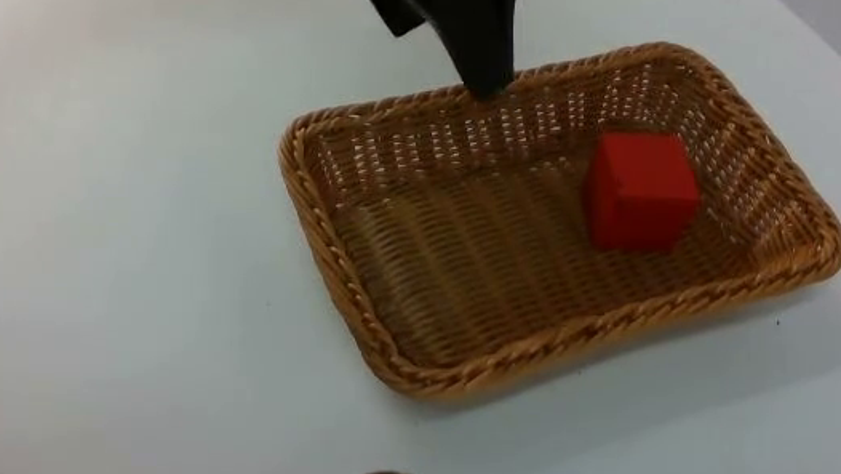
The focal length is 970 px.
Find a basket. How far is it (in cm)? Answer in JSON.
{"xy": [357, 298], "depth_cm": 49.6}
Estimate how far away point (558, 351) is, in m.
0.495
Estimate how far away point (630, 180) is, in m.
0.555
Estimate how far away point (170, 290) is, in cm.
55.9
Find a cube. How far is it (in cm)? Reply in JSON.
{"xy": [643, 189], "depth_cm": 55.2}
